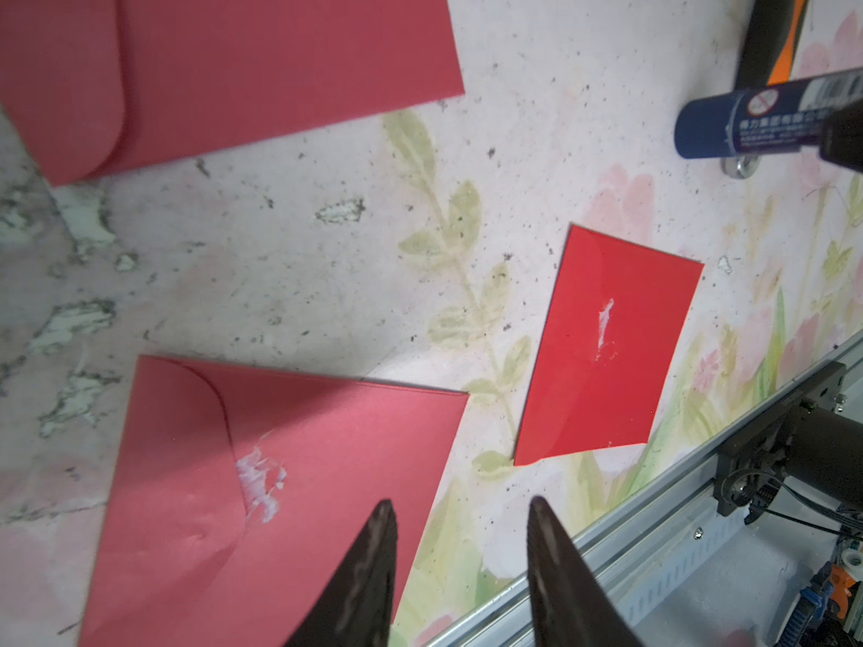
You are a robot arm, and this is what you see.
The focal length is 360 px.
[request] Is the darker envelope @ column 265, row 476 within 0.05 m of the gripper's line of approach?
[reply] no
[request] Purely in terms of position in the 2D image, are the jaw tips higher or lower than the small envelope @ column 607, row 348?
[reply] lower
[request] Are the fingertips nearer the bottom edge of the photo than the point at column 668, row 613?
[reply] no
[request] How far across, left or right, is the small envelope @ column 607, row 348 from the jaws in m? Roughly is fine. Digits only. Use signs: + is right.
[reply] 0.08
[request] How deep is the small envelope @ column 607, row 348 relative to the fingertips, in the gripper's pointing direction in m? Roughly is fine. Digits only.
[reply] 0.10
